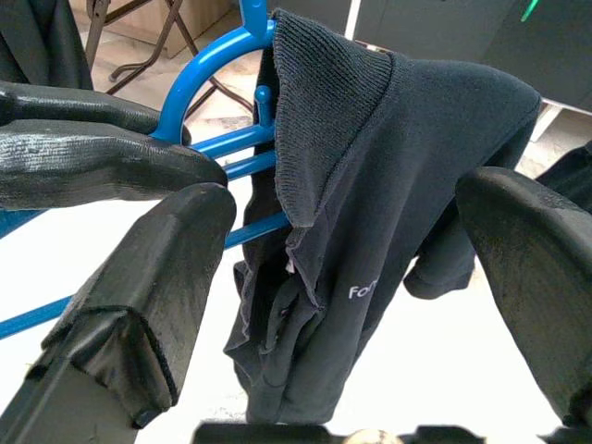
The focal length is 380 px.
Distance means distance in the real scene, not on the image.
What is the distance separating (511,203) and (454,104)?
0.312 feet

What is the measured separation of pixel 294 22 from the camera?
10.4 cm

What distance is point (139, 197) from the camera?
0.121 m

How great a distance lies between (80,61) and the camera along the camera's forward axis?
1.523 feet

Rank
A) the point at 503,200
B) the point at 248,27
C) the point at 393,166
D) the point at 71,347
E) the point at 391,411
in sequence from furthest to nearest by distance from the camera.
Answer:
the point at 391,411, the point at 393,166, the point at 248,27, the point at 503,200, the point at 71,347

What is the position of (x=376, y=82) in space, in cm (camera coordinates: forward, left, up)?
(12.1, -2.5, 4.2)

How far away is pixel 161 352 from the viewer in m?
0.064

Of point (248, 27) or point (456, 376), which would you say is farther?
point (456, 376)

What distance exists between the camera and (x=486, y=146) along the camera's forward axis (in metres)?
0.193

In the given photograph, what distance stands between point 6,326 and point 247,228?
0.103 m

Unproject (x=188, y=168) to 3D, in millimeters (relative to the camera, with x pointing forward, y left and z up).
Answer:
(120, 35, 15)

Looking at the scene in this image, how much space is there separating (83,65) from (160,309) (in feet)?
1.699

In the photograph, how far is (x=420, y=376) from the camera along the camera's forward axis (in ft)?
2.651

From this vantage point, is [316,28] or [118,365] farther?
[316,28]

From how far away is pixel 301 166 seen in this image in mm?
121

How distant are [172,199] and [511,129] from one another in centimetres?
18.3

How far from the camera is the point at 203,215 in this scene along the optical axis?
3.26 inches

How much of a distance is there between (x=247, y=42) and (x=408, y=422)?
82.7 centimetres

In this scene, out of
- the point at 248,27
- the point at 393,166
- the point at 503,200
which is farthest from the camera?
the point at 393,166

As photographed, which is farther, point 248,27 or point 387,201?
point 387,201

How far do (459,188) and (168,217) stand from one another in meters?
0.077

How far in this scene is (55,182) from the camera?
0.324 feet

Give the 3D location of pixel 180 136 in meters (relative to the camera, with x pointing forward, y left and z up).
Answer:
(0.128, 0.040, 0.027)
